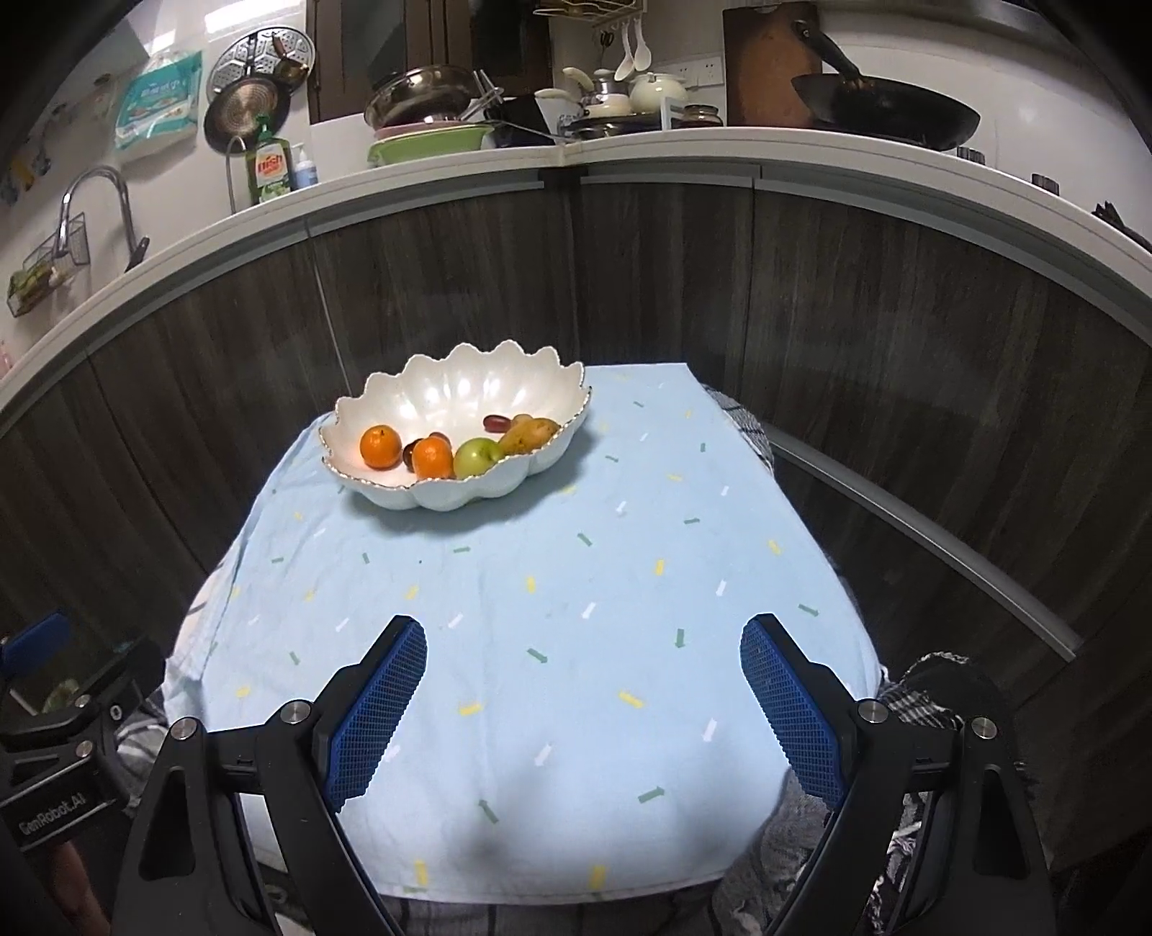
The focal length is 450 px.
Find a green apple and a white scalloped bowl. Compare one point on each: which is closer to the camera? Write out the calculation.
Green apple: at (477, 456), depth ≈ 37.3 cm
White scalloped bowl: at (450, 394), depth ≈ 51.7 cm
Depths: 37.3 < 51.7
Closer to the camera: green apple
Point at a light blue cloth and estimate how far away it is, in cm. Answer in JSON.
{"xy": [626, 765], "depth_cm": 21.0}
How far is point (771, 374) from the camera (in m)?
0.508
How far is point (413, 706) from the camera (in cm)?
24.3
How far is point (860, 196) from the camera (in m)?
0.299
